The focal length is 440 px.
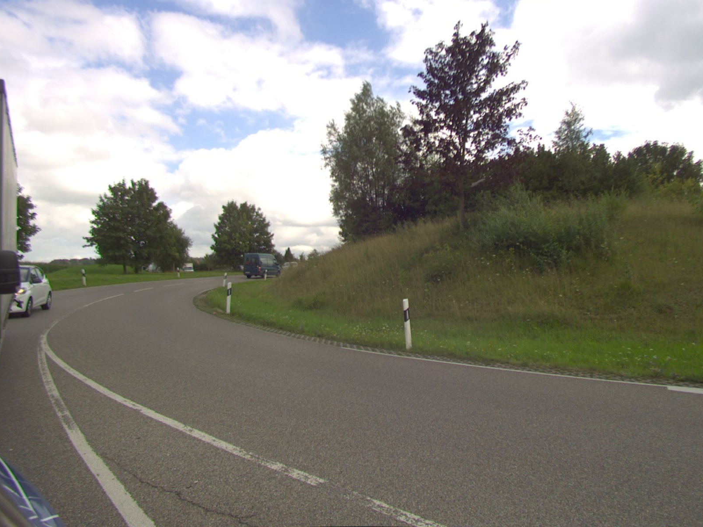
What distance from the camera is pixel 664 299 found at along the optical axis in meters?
11.0

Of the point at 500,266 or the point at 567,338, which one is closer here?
the point at 567,338

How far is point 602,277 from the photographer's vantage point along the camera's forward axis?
12422 millimetres

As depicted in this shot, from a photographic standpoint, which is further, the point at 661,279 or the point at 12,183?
the point at 661,279

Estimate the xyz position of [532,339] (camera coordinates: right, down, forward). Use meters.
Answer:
(4.33, 1.77, 10.39)

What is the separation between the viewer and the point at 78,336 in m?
9.97

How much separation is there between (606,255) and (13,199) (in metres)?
13.9

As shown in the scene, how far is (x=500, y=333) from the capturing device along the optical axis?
435 inches

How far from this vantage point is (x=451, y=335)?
1131cm

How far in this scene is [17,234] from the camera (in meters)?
5.05

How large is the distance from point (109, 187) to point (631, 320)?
53913mm

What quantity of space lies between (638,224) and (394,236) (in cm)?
1070

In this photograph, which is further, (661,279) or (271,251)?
(271,251)

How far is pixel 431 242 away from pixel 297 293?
6527 millimetres

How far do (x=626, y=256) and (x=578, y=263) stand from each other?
1622mm

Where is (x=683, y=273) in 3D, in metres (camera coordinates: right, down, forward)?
(9.19, 0.28, 11.91)

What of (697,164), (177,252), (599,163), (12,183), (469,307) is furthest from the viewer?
(177,252)

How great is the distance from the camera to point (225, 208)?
227 feet

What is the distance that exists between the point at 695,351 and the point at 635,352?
1.37m

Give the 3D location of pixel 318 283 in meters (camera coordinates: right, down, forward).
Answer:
(-1.48, 0.90, 20.04)

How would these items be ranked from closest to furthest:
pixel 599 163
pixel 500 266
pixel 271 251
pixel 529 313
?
pixel 529 313, pixel 500 266, pixel 599 163, pixel 271 251

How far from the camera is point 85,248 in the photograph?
1925 inches

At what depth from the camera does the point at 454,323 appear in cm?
1235
